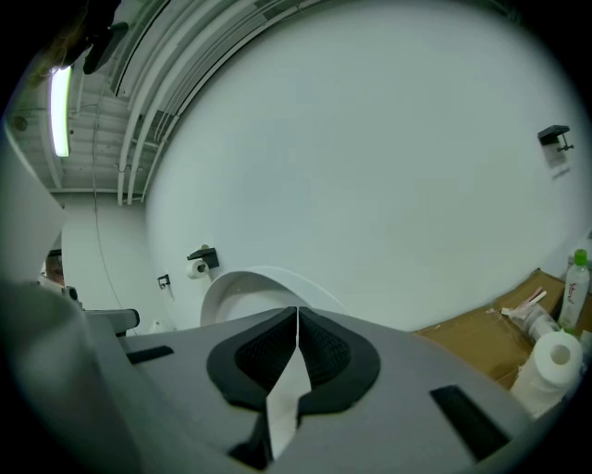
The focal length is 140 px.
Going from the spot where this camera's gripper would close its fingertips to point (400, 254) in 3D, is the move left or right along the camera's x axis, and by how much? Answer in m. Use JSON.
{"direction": "right", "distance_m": 0.281}

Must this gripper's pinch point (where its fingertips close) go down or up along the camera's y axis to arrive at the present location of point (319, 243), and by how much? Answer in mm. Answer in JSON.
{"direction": "up", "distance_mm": 36}

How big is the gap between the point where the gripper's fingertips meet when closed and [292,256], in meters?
0.35

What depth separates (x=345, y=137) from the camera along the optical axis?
0.35 meters

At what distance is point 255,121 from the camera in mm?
486

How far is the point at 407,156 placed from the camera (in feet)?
0.93

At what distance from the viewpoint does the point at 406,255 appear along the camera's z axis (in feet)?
1.01

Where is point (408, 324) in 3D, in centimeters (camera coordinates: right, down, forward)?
(32.8, 25.4, 30.4)

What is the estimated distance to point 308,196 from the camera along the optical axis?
16.39 inches

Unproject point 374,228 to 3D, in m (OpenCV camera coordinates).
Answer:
(0.206, -0.027, 0.342)

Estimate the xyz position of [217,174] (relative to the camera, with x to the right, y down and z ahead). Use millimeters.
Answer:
(-396, -321, 609)

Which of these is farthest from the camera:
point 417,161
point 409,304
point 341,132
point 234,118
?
point 234,118

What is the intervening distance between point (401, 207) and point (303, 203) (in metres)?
0.28

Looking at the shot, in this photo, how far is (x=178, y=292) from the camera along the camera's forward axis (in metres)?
1.03

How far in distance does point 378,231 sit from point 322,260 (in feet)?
0.59

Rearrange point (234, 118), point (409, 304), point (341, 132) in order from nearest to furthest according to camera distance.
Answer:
point (409, 304) → point (341, 132) → point (234, 118)

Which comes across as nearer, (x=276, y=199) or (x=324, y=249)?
(x=324, y=249)

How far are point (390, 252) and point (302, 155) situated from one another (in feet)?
1.29

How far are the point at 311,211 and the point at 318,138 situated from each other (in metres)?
0.24

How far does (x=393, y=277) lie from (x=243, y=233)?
0.54 meters

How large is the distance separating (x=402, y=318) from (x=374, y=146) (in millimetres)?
496

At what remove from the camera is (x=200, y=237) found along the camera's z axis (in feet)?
2.36

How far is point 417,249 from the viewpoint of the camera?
0.29m

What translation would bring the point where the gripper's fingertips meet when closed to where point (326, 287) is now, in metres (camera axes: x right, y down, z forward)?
(0.098, 0.100, 0.307)

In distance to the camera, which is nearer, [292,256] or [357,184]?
[357,184]

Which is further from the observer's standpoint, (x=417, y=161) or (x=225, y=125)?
(x=225, y=125)

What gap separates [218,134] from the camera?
60.3cm
